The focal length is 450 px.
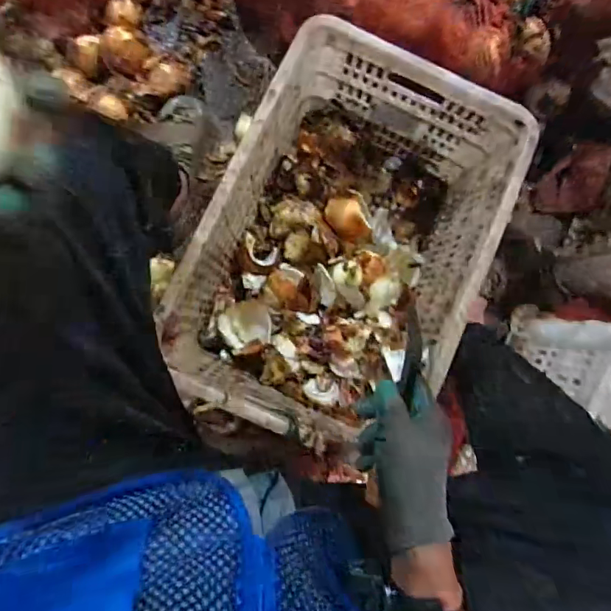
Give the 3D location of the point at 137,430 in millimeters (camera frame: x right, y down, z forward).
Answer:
(-168, 122, 471)

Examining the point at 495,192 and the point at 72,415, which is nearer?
the point at 72,415

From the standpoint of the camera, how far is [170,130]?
83.7cm

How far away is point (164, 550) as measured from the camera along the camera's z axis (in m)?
0.362

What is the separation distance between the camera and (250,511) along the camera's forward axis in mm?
397

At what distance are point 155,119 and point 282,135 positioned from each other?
264 mm

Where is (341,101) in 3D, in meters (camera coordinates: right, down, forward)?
(0.063, -0.355, 0.743)

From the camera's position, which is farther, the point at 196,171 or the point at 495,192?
the point at 196,171

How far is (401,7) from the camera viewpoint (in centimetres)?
62.5

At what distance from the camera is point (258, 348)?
0.756 meters

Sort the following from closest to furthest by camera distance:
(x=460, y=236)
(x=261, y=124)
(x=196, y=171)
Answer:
1. (x=261, y=124)
2. (x=460, y=236)
3. (x=196, y=171)

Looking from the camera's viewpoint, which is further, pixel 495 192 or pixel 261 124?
pixel 495 192

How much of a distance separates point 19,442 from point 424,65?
62.4 cm

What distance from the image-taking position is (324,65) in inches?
26.21

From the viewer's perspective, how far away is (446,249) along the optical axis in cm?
75.7

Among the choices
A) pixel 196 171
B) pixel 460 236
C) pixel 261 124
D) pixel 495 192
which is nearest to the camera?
pixel 261 124

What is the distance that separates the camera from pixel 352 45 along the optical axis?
58.5 cm

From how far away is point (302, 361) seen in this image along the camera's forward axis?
2.458ft

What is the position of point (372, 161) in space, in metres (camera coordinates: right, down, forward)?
(0.132, -0.286, 0.855)

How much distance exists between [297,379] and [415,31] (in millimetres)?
569

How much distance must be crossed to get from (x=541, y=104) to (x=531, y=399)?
1.996 ft

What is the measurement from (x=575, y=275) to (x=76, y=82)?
104.4cm

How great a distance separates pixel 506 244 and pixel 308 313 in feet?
1.662
